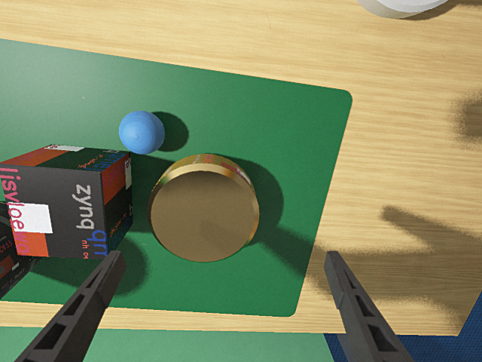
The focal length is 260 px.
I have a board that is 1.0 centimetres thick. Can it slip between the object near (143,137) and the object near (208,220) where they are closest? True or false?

True

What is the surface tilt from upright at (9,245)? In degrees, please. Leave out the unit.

0

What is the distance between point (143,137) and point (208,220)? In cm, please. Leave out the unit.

7.5

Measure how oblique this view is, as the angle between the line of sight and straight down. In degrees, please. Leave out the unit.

21

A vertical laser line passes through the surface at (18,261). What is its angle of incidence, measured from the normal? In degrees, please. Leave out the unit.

90

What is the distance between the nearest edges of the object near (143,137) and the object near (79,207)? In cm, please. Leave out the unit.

0.8

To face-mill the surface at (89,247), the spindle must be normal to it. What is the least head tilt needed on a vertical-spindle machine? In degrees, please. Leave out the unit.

0

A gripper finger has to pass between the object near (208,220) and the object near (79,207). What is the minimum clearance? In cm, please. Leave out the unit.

2.1

